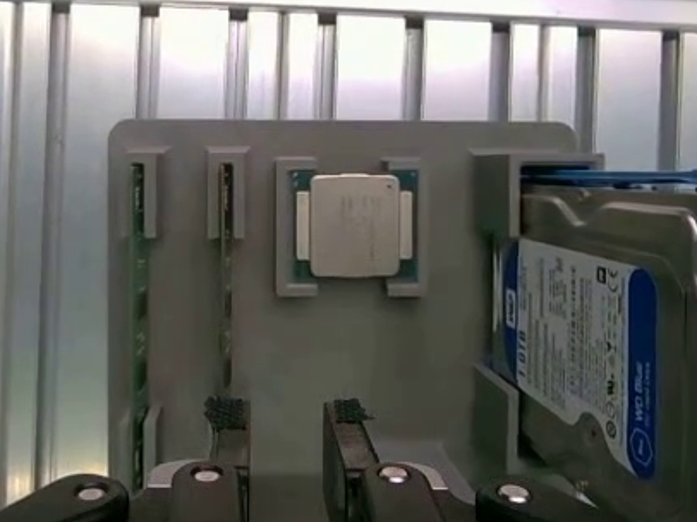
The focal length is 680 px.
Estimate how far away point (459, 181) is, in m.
0.299
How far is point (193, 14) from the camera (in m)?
0.304
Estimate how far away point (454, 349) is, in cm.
29.8
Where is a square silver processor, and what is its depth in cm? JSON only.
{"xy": [352, 206], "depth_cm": 28.3}
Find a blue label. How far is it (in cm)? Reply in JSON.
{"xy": [642, 289], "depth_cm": 18.6}
